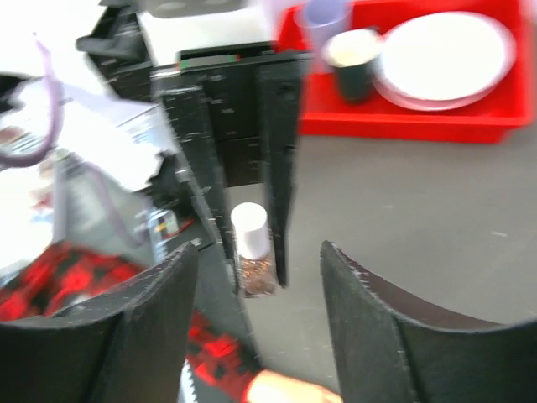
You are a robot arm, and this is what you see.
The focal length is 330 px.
Operator: From the gripper camera's point of view, where exactly is the bottle? Please answer with x, y, z in inches using the axes x right, y down, z forward.
Robot: (-0.3, 1.1, 6.9)
